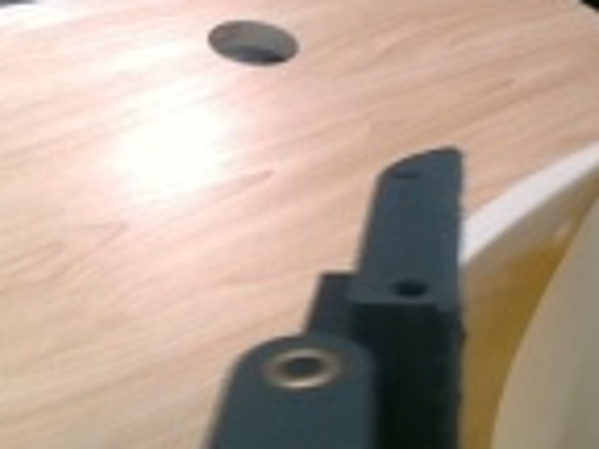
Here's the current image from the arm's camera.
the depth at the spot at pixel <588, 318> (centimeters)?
13.8
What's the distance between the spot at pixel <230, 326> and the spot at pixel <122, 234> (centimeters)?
6.4
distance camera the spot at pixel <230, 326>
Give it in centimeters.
34.8
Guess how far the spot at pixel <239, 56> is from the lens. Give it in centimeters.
49.6
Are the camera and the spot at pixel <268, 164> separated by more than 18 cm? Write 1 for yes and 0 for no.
1
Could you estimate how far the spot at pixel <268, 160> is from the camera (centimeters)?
42.7
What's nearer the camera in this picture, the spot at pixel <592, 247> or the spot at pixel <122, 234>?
spot at pixel <592, 247>
